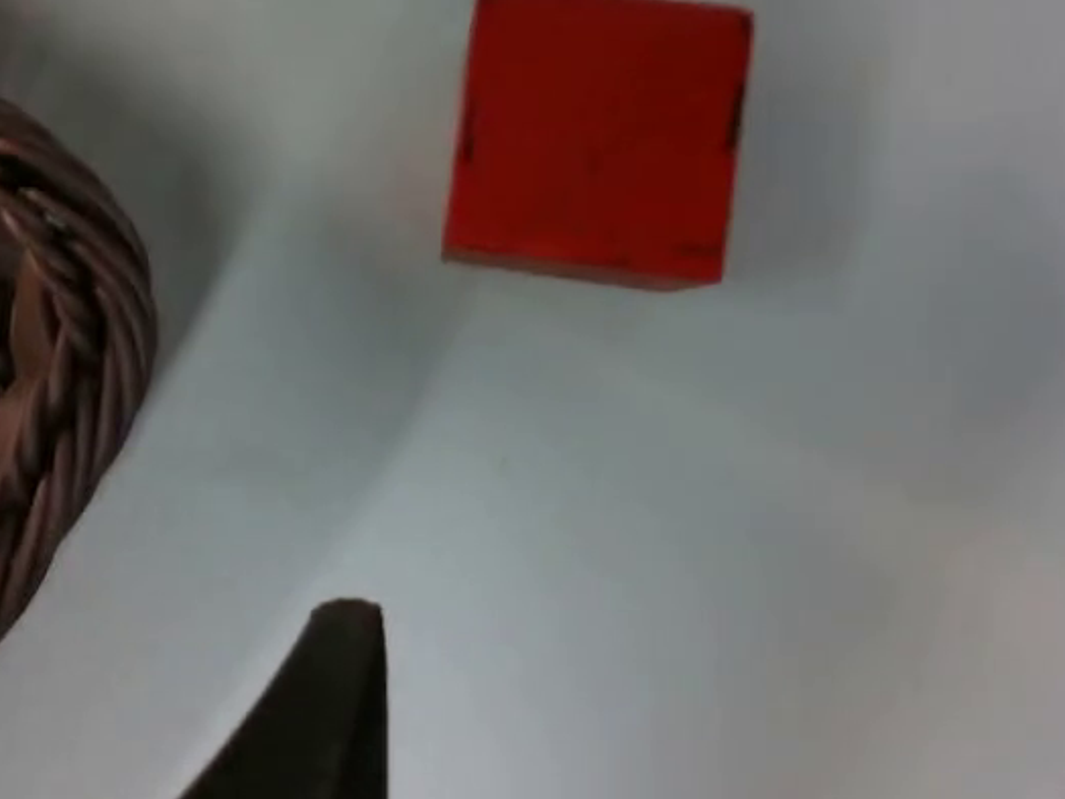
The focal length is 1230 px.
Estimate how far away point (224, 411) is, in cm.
26.8
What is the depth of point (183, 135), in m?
0.268
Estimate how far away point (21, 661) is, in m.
0.266
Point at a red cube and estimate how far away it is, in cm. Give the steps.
Location: (600, 94)
Endpoints: (462, 117), (734, 153)
Apparent size = sqrt((734 - 462)^2 + (153 - 117)^2) = 274 px
Real size ≈ 4.9 cm
Depth = focal length * real size / apparent size = 1230 * 4.9 / 274 = 22.0 cm
